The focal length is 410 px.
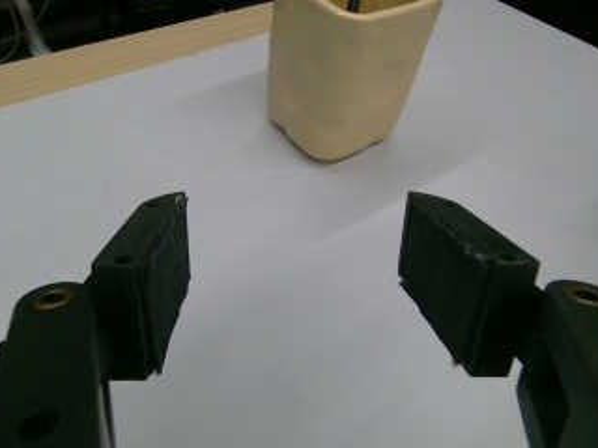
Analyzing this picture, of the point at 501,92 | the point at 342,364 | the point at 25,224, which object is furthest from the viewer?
the point at 501,92

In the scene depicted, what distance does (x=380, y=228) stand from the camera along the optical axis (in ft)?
0.88

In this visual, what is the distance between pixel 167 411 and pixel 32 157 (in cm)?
20.2

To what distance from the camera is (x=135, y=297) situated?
0.07m

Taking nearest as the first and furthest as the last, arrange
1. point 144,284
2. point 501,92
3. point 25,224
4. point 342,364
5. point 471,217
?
point 144,284 → point 471,217 → point 342,364 → point 25,224 → point 501,92

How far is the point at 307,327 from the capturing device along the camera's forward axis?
0.22m

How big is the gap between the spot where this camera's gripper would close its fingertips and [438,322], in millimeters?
38

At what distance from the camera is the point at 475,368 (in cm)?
8.3

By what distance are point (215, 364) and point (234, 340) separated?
0.01 m

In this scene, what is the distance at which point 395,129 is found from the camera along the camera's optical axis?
1.105 ft

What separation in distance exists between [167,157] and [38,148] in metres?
0.09

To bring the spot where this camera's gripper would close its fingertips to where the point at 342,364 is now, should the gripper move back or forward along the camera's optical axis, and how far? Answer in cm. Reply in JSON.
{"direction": "forward", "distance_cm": 9.4}

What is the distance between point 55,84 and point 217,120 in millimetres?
172

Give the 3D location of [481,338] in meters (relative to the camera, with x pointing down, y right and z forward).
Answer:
(0.022, 0.035, 0.081)

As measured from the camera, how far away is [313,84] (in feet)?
0.83

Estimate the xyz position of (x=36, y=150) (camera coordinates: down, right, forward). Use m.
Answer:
(-0.052, -0.186, 0.272)

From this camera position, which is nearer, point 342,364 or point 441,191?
point 342,364

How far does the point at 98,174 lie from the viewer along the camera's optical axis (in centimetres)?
26.6

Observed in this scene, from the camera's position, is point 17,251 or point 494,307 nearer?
point 494,307

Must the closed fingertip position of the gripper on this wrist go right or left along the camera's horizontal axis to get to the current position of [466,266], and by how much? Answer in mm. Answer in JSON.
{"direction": "right", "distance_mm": 31}

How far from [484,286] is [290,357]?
0.472 feet

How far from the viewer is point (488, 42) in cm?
45.6

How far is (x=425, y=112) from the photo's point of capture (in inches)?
14.06

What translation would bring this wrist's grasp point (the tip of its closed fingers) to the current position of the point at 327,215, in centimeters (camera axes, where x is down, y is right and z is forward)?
(-1.2, 1.6, 15.6)

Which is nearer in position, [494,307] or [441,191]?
[494,307]

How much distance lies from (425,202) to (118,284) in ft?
0.24

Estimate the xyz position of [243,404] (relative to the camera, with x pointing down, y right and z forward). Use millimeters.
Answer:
(85, -26, 188)
